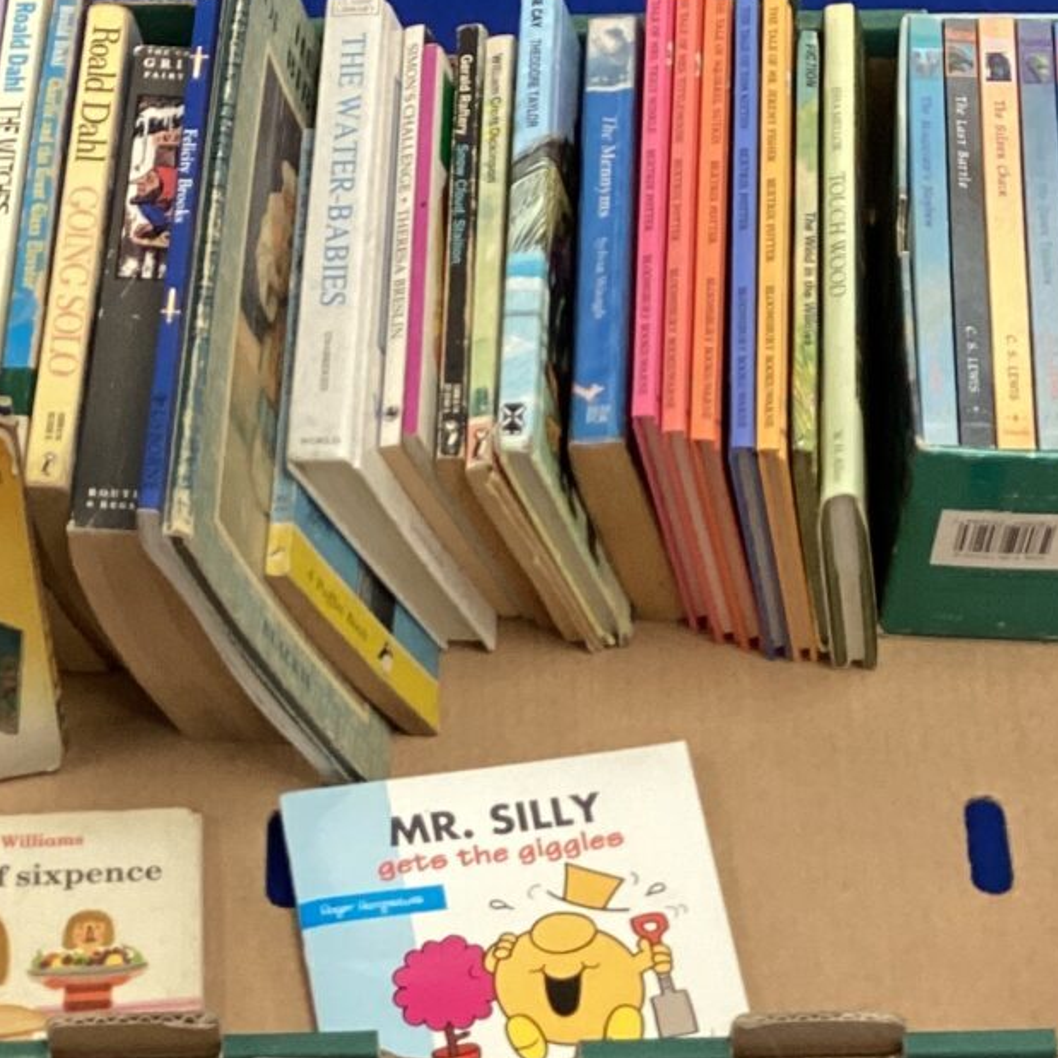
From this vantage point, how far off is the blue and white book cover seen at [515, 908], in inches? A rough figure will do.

51 in.

